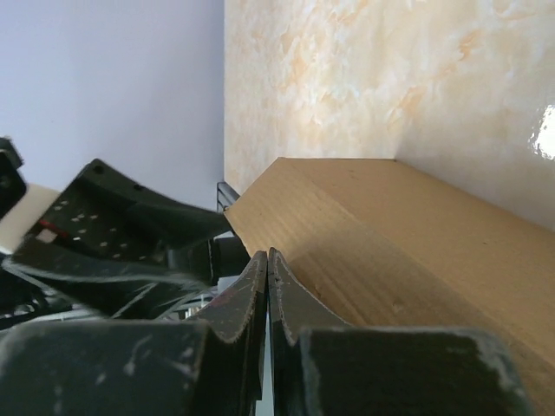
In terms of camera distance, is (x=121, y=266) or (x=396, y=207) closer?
(x=396, y=207)

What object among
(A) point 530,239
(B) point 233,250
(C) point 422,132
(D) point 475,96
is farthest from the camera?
(B) point 233,250

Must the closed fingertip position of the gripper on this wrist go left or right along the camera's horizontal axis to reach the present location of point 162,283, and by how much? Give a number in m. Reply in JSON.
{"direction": "left", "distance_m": 0.072}

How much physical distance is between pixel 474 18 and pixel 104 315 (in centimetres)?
29.1

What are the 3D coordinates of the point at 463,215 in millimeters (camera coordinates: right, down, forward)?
(88, 2, 159)

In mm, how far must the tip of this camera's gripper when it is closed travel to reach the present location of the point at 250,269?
33

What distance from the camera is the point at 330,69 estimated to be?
0.314 m

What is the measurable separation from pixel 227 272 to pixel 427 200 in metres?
0.386

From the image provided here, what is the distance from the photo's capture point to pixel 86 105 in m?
0.667

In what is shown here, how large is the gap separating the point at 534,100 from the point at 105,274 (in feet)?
0.830

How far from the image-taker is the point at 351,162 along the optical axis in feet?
0.702

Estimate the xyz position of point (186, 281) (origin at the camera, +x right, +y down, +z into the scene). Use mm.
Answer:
(-58, 45, 215)

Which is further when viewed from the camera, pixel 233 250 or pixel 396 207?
pixel 233 250

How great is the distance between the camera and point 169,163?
29.88 inches

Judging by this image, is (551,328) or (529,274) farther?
(529,274)

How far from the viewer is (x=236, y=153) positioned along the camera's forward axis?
0.652 meters

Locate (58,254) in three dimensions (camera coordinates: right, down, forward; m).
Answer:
(-0.141, 0.028, 0.217)

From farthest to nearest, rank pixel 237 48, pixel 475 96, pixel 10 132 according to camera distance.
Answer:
pixel 10 132 > pixel 237 48 > pixel 475 96

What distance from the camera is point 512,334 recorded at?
0.301ft

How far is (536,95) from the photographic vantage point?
0.152m

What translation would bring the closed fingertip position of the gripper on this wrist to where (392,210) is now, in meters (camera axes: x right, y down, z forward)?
(0.055, -0.020, 0.004)

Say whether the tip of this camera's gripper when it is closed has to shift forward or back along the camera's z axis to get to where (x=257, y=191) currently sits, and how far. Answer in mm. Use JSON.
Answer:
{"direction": "forward", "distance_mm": 49}

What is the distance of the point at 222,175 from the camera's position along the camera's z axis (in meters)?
0.811

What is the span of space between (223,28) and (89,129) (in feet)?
1.130

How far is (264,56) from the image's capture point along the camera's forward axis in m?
0.475

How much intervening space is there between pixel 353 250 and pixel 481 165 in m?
0.101

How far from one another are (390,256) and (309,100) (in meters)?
0.272
